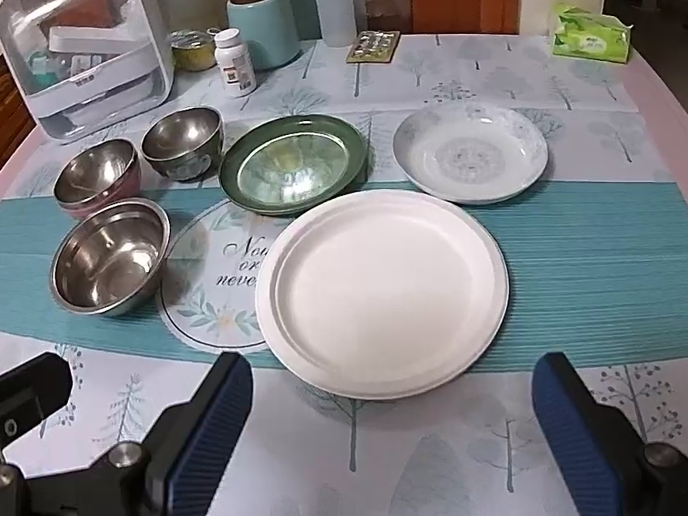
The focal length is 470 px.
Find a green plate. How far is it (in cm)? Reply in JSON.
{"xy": [293, 162], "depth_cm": 54.9}
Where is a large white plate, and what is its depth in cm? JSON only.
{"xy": [382, 295], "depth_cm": 42.5}
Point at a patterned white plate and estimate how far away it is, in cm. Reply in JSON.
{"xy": [469, 153], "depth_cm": 53.8}
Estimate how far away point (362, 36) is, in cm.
76.3
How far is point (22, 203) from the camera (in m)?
0.56
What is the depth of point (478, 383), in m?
0.36
